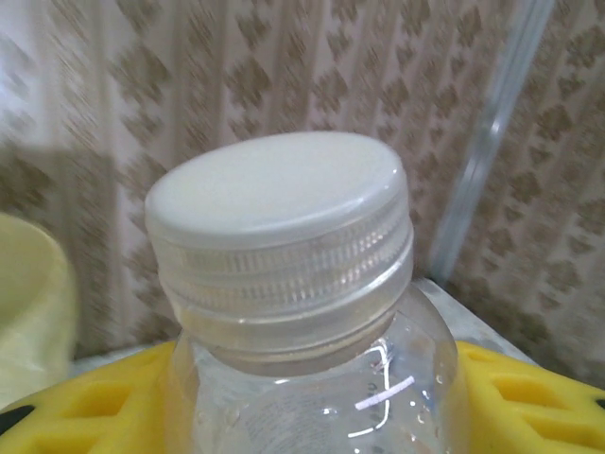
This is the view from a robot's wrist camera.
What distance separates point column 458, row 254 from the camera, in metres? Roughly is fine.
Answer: 0.94 metres
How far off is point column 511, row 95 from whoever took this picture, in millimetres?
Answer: 769 millimetres
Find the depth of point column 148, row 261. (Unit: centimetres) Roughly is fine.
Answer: 57 centimetres
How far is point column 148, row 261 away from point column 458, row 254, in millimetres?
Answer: 732 millimetres
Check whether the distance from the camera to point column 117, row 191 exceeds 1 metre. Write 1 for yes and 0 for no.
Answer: 0
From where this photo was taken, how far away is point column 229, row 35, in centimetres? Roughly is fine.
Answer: 48 centimetres
